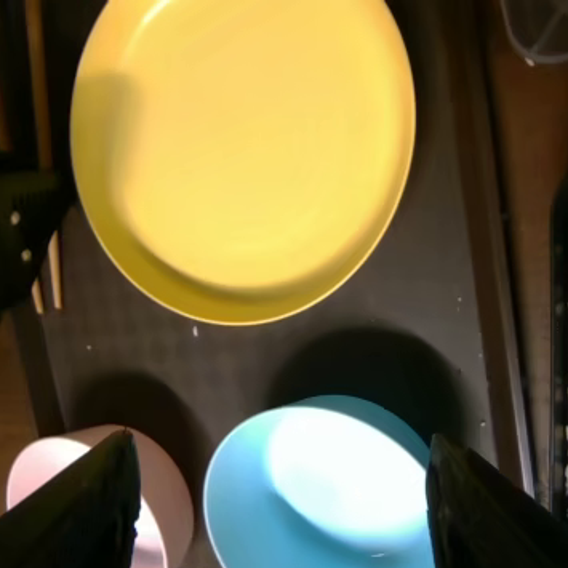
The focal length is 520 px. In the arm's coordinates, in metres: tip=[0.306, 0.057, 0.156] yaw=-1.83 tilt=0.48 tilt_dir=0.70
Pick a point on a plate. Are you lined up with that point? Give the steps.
Plate: at (244, 106)
Spot straight below the gripper: (415, 310)
Gap right in the picture ≈ -0.087 m
Gap up in the picture ≈ 0.096 m
Picture right, in the arm's axes = (cos(yaw), sin(yaw)) = (cos(-1.83), sin(-1.83)) = (-0.256, -0.967)
Picture up, in the arm's axes = (-sin(yaw), cos(yaw)) = (0.967, -0.256)
Move = gap right × picture right + gap up × picture up = -0.087 × (-0.256, -0.967) + 0.096 × (0.967, -0.256) = (0.115, 0.060) m
Goal = tip + move = (0.306, 0.057) + (0.115, 0.060) = (0.421, 0.117) m
Length of the move = √(0.115² + 0.060²) = 0.130 m
Lined up (within 0.02 m)? 0.130 ≥ 0.02, so no
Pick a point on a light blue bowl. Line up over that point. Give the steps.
Light blue bowl: at (316, 501)
Spot straight below the gripper: (415, 310)
Gap right in the picture ≈ -0.046 m
Gap up in the picture ≈ -0.107 m
Picture right, in the arm's axes = (cos(yaw), sin(yaw)) = (cos(-1.83), sin(-1.83)) = (-0.256, -0.967)
Picture up, in the arm's axes = (-sin(yaw), cos(yaw)) = (0.967, -0.256)
Move = gap right × picture right + gap up × picture up = -0.046 × (-0.256, -0.967) + (-0.107) × (0.967, -0.256) = (-0.092, 0.072) m
Goal = tip + move = (0.306, 0.057) + (-0.092, 0.072) = (0.214, 0.129) m
Length of the move = √((-0.092)² + 0.072²) = 0.117 m
Already lined up (within 0.02 m)? 0.117 ≥ 0.02, so no
